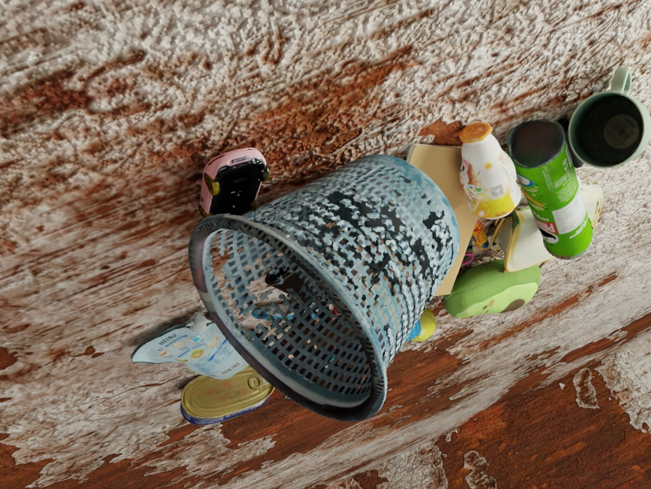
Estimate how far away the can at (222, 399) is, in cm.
101.7
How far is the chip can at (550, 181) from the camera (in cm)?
82.5
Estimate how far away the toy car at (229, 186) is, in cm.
58.9
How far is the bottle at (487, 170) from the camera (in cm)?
72.6
